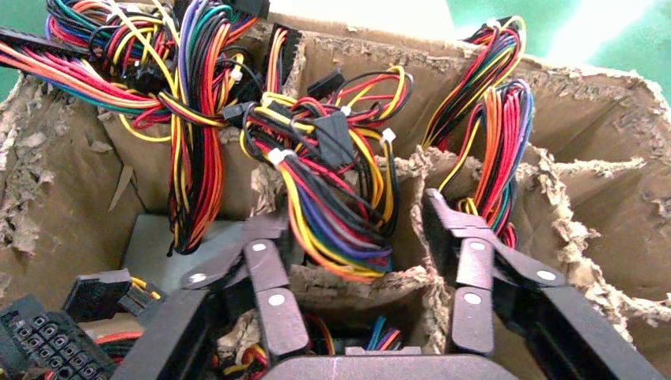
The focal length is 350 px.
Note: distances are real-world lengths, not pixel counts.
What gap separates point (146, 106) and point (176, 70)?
23mm

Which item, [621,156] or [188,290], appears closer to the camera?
[188,290]

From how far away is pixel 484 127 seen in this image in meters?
0.21

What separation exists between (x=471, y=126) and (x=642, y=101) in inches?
5.74

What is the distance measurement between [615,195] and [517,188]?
0.10 metres

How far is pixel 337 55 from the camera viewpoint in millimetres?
236

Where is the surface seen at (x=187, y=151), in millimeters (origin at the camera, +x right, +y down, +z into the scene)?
(-81, -23, 185)

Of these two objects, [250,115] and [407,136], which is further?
[407,136]

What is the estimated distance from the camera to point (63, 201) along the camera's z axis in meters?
0.19

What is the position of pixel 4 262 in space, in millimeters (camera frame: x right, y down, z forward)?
(-155, 32, 159)

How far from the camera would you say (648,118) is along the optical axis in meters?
0.25

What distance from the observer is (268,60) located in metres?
0.19

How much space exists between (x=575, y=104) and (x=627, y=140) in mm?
45

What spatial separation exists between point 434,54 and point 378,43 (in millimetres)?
41

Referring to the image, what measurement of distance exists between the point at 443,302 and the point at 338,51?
0.17 m

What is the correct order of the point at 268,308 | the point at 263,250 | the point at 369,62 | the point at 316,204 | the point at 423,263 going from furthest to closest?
the point at 369,62 → the point at 423,263 → the point at 316,204 → the point at 263,250 → the point at 268,308

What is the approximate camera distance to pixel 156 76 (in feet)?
0.56

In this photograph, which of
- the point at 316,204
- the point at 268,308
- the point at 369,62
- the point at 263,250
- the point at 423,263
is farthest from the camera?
the point at 369,62

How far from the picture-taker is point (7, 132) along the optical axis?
15.8 cm

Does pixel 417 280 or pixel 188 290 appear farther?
pixel 417 280

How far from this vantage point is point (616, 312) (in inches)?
6.64

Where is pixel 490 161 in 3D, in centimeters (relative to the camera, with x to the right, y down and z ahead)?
(8.7, -1.9, 19.7)

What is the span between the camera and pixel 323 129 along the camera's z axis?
0.529ft
